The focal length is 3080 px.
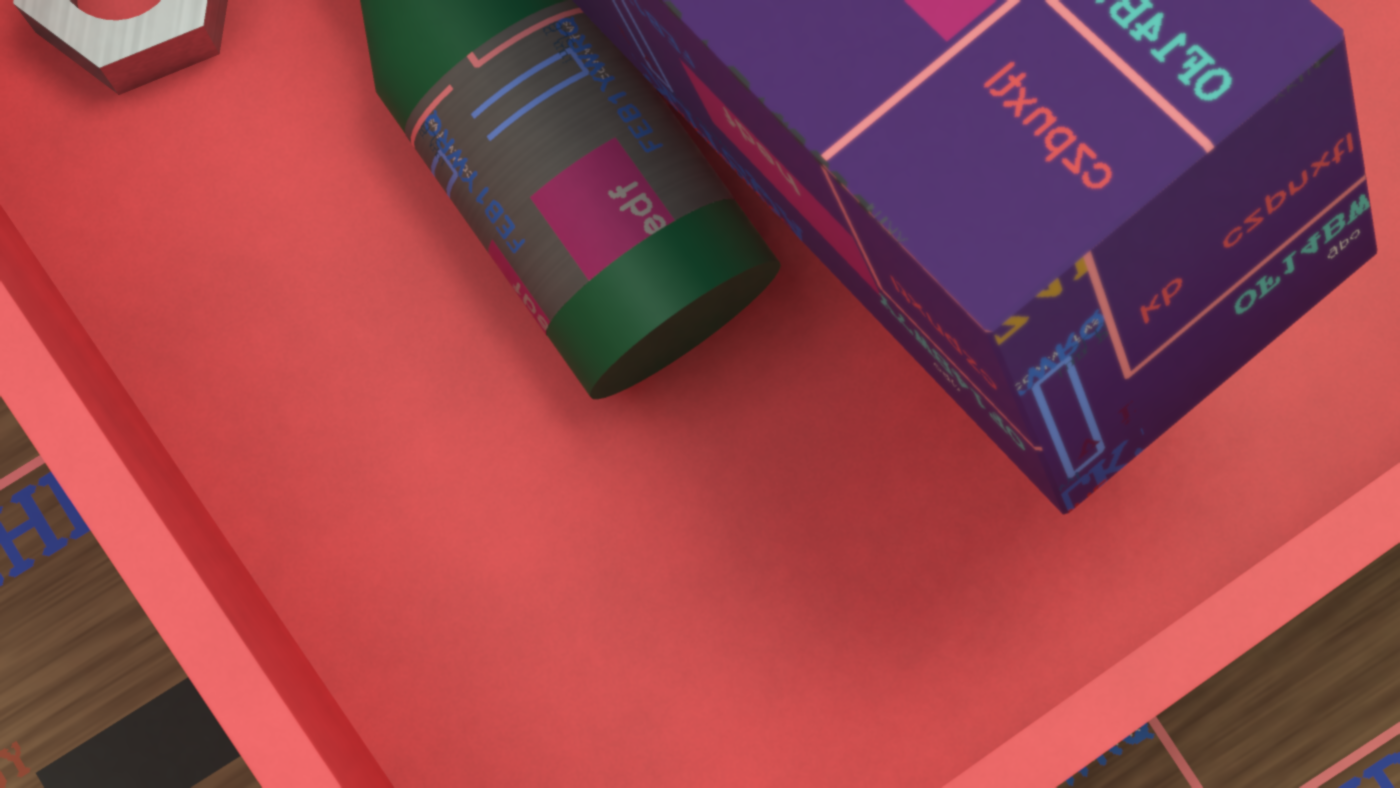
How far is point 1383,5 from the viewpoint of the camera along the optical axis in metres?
0.63

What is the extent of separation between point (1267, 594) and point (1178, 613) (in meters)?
0.12

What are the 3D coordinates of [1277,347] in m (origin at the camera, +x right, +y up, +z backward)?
(0.117, 0.009, -0.622)

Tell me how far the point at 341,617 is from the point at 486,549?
0.03m

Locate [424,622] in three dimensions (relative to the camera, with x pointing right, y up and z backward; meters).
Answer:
(-0.055, -0.046, -0.613)

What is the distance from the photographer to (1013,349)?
1.519 feet

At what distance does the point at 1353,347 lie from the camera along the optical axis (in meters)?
0.62

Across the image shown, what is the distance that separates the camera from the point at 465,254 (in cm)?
62.7

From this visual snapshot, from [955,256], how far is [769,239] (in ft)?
0.55

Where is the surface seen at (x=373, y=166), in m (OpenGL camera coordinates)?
(-0.067, 0.047, -0.630)

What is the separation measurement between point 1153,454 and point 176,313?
0.654ft

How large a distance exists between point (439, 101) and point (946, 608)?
0.14 meters

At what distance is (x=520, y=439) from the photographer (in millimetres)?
620

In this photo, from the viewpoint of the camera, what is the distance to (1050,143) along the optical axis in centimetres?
46.4

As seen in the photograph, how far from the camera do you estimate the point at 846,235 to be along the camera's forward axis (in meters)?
0.50

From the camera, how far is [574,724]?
0.61m

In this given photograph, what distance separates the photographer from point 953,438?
0.62 meters

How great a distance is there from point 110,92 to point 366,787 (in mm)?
172
